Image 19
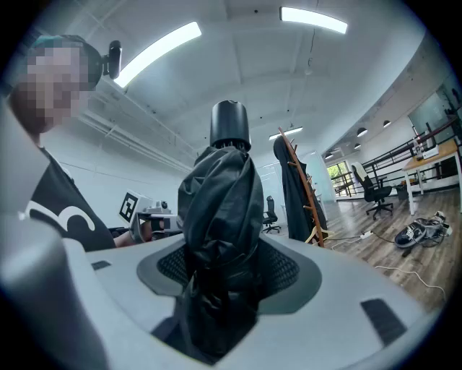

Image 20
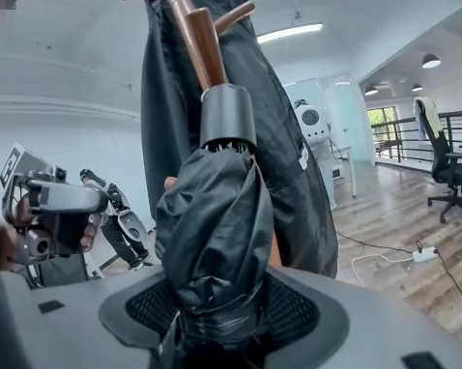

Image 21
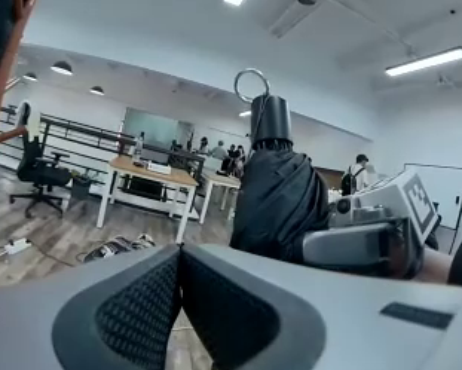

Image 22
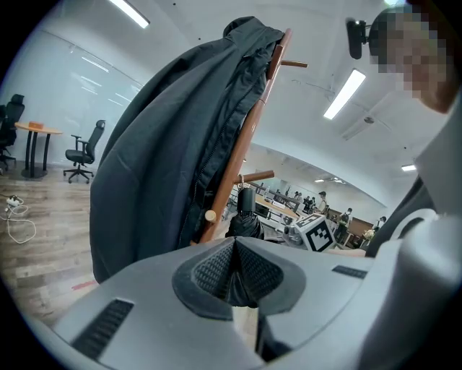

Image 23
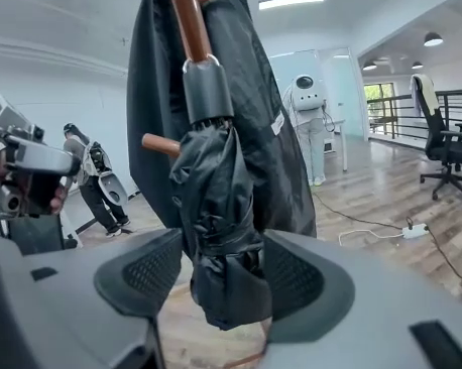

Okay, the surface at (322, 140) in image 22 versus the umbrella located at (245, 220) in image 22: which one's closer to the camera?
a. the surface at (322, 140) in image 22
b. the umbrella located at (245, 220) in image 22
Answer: b.
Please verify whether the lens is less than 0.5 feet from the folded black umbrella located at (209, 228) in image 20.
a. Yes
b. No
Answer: a.
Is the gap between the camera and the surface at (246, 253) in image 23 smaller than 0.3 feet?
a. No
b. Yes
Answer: a.
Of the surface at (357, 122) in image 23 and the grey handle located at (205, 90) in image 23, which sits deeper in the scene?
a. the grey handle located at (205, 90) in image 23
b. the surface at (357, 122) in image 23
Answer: b.
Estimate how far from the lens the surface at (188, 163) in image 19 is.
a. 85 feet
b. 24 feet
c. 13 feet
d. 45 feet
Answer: c.
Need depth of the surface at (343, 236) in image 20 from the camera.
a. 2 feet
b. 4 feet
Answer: b.
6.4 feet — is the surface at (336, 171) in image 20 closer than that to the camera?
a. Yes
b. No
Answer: b.
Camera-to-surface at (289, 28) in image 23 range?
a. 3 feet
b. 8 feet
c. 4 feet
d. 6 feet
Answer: b.
